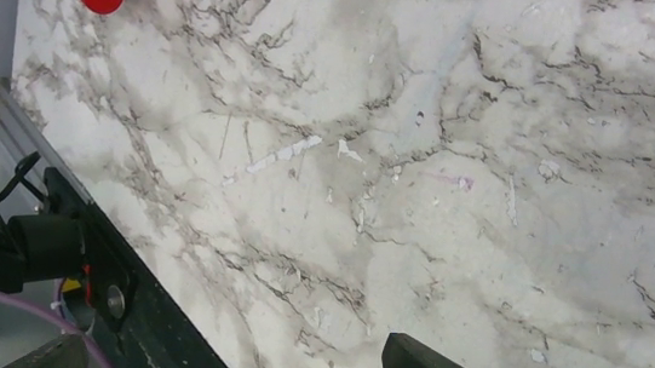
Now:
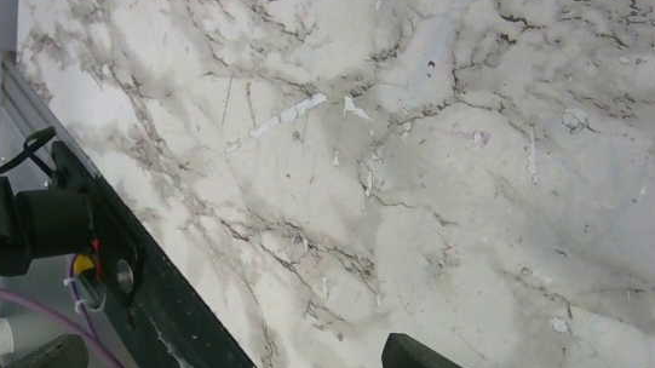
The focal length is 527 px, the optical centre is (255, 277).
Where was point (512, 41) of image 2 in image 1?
[494, 99]
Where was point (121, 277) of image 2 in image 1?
[112, 302]
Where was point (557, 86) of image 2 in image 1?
[533, 140]
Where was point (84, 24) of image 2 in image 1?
[83, 57]
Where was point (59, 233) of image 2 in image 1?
[52, 257]
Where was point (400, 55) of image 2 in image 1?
[391, 104]
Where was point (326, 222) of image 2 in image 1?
[319, 254]
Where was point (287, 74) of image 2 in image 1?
[284, 116]
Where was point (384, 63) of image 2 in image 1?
[376, 111]
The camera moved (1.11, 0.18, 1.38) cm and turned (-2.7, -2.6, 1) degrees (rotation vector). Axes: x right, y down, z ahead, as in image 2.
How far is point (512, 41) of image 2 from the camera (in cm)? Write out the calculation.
Match in image 1: (494, 99)
Lens distortion: small
With the camera's turn undone = (494, 99) rotated by (2.7, 2.6, -1) degrees = (525, 62)
Parallax in y = 62 - 41 = 21 px
Pixels from centre = 62 - 277 = -215 px
Depth = (focal length * move down - pixels from centre * move ahead) / parallax = (527 * 0.18 - (-215) * 1.38) / 21 = (94.86 - (-296.7)) / 21 = 391.56 / 21 = 18.6 cm
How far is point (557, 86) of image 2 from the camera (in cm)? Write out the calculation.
Match in image 1: (533, 140)
Lens distortion: small
With the camera's turn undone = (533, 140) rotated by (2.7, 2.6, -1) degrees = (566, 104)
Parallax in y = 104 - 86 = 18 px
Pixels from centre = 104 - 277 = -173 px
Depth = (focal length * move down - pixels from centre * move ahead) / parallax = (527 * 0.18 - (-173) * 1.38) / 18 = (94.86 - (-238.74)) / 18 = 333.6 / 18 = 18.5 cm
